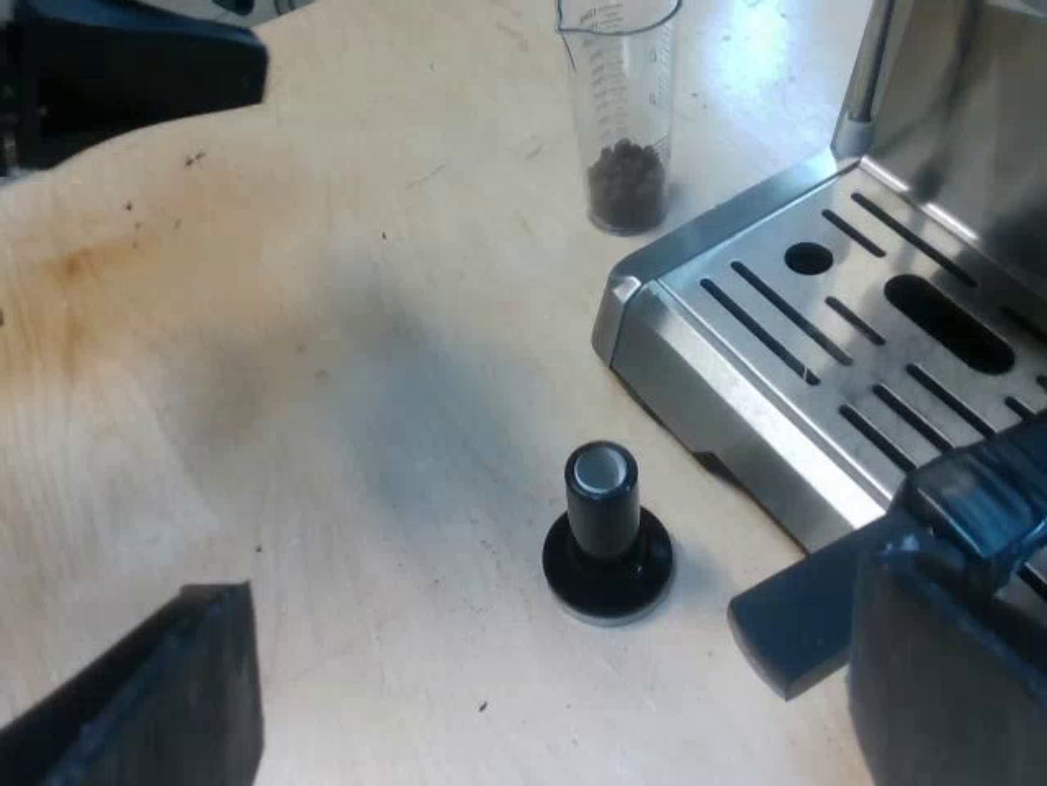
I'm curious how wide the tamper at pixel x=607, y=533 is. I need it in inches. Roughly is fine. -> around 2in
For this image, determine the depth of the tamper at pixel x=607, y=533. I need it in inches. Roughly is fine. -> around 14in
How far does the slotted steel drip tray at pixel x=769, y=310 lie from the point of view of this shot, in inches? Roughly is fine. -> around 15in
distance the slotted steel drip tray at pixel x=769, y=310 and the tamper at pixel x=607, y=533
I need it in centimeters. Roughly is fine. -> around 11cm
